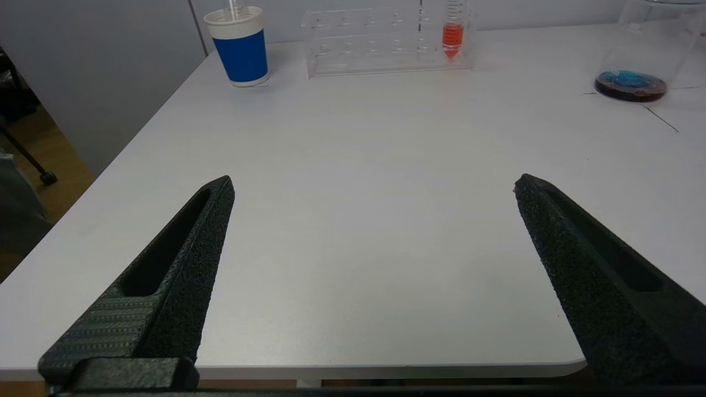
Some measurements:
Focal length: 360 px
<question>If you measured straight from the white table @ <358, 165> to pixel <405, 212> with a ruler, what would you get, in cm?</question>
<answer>7.9</answer>
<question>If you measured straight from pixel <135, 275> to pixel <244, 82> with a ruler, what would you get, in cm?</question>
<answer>48.5</answer>
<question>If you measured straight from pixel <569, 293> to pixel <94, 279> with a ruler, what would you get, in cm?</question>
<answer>31.0</answer>
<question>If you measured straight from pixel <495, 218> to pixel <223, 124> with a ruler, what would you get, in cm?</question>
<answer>32.8</answer>
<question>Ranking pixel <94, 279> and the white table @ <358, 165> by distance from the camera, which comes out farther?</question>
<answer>white table @ <358, 165></answer>
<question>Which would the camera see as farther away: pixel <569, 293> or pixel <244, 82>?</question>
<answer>pixel <244, 82></answer>
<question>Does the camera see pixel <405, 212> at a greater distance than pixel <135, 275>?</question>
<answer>Yes</answer>
